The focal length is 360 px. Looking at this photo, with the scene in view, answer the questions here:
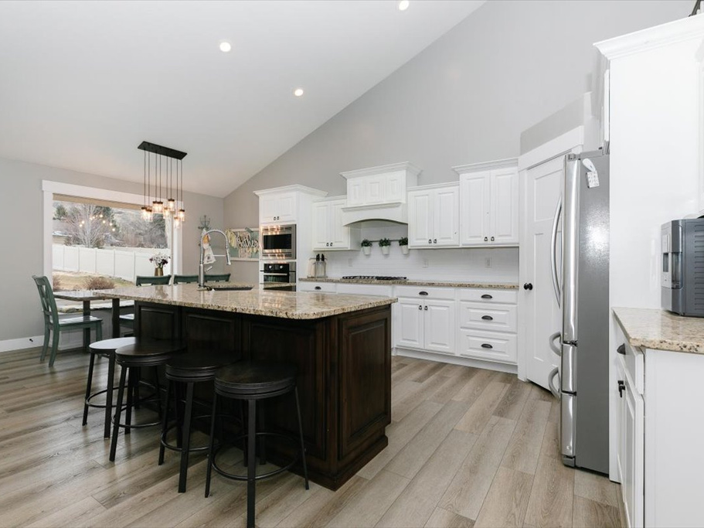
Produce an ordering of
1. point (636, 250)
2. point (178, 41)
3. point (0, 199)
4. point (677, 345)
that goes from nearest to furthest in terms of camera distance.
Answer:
point (677, 345), point (636, 250), point (178, 41), point (0, 199)

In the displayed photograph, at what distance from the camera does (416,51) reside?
200 inches

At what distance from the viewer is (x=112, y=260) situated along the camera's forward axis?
5872 millimetres

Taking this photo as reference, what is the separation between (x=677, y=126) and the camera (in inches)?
72.8

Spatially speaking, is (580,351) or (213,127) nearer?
(580,351)

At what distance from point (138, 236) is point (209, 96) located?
2.98 meters

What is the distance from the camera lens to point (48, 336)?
4.30 meters

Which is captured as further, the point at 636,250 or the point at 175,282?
the point at 175,282

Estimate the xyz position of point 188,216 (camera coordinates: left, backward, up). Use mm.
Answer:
(3103, -6800, 897)

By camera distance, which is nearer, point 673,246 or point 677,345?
point 677,345

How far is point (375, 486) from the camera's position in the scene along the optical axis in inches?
75.2

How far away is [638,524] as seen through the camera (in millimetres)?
1191

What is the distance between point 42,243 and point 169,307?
147 inches

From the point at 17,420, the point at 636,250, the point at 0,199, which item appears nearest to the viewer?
the point at 636,250

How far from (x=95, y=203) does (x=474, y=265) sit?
584 cm

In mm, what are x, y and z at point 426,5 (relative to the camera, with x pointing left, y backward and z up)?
(-885, -4331, 3096)

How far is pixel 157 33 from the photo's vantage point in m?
3.66

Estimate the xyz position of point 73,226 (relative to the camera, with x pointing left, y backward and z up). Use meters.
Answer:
(4.28, -5.48, 0.57)

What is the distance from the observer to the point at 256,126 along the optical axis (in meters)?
5.67

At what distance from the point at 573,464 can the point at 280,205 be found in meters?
4.90

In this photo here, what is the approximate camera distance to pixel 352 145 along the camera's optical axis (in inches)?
229

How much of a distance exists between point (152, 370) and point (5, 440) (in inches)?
36.2

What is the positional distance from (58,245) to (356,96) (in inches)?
199
